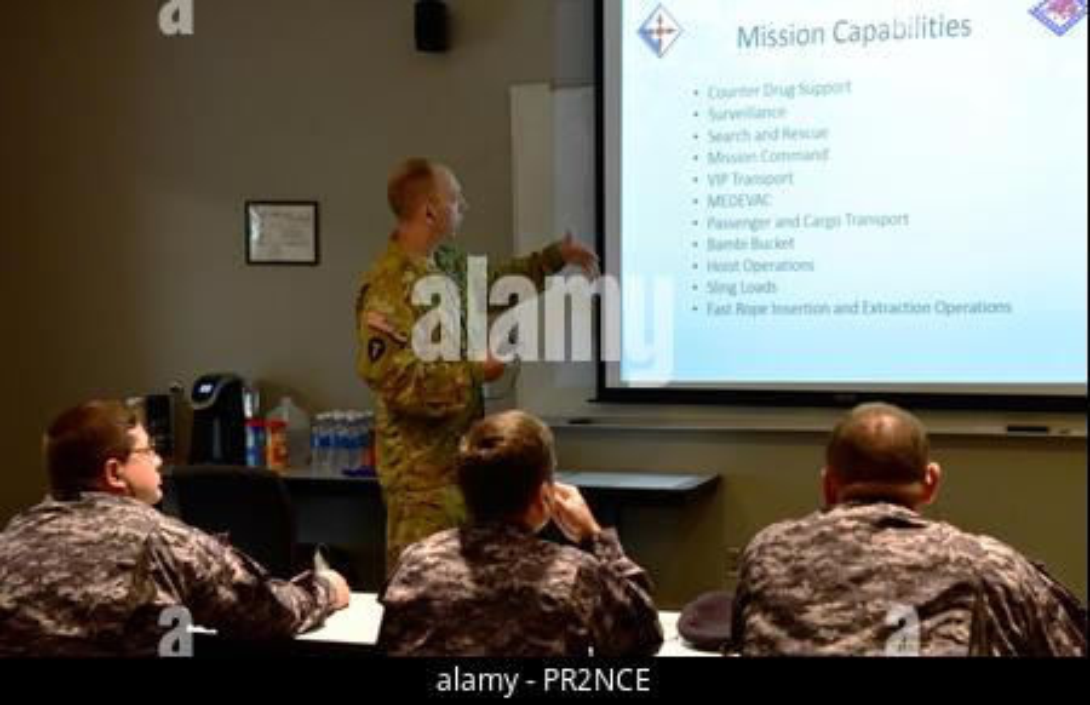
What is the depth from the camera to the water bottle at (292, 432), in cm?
460.9
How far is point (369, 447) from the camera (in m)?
4.379
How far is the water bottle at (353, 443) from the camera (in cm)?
439.1
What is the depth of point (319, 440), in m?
4.426
